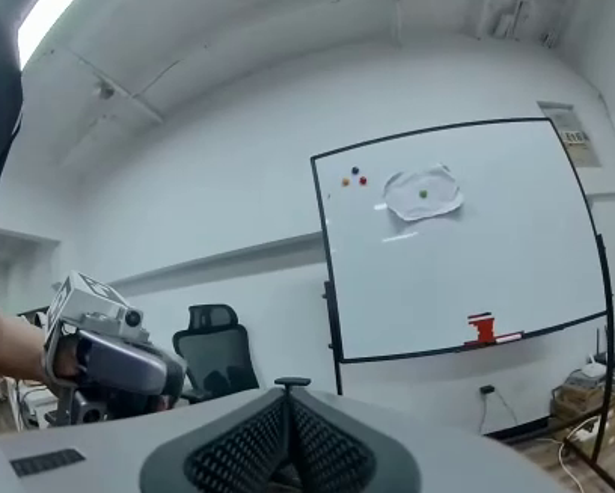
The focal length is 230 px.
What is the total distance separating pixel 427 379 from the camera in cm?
114.7

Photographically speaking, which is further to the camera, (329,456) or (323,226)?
(323,226)

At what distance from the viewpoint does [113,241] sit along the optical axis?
175.3 cm

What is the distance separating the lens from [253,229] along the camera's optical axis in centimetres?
143.2

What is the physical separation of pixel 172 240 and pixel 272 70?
1577mm

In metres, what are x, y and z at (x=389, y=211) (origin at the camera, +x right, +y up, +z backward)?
(0.323, 0.140, -0.881)

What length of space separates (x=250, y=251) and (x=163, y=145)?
1.36 m

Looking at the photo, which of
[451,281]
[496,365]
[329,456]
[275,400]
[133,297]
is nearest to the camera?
[329,456]

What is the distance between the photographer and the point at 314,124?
1467 mm

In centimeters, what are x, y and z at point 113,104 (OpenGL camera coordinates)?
(-163.7, 130.0, -146.7)

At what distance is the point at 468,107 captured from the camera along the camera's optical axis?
4.159 ft

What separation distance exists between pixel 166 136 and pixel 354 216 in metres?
1.92

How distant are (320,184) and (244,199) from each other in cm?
68.6

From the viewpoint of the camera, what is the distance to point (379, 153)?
0.94 meters

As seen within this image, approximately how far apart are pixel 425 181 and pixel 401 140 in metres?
0.21

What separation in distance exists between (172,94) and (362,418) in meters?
2.42

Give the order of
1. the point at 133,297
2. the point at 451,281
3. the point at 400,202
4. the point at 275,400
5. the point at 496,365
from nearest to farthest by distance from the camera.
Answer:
the point at 275,400 → the point at 451,281 → the point at 400,202 → the point at 496,365 → the point at 133,297

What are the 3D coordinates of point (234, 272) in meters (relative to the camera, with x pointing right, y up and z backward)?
(-0.508, -0.172, -1.522)

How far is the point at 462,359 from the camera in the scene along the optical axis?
3.693 feet

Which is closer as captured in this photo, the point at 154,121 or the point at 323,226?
the point at 323,226

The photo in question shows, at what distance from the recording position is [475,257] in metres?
0.76

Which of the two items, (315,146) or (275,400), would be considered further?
(315,146)

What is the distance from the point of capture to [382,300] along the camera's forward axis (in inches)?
32.54
